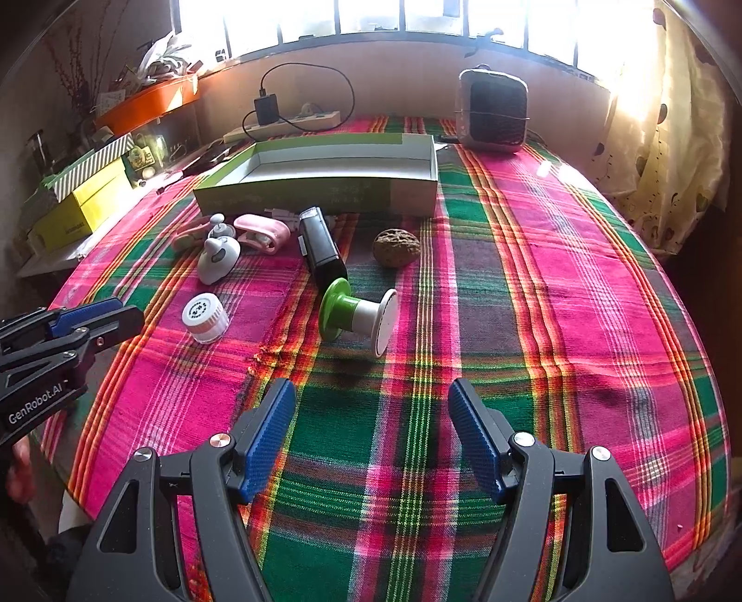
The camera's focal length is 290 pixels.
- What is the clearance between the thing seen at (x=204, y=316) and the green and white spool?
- approximately 2.6 inches
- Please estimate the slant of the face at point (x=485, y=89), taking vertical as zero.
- approximately 11°
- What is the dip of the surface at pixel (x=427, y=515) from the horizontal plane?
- approximately 0°
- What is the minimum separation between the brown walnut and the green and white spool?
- approximately 1.6 inches
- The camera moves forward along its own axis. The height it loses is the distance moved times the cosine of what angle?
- approximately 43°
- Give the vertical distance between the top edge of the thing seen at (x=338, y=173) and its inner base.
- approximately 1.3 inches
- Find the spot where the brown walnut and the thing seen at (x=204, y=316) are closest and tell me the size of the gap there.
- approximately 3.9 inches
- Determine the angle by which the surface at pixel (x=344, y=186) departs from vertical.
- approximately 0°
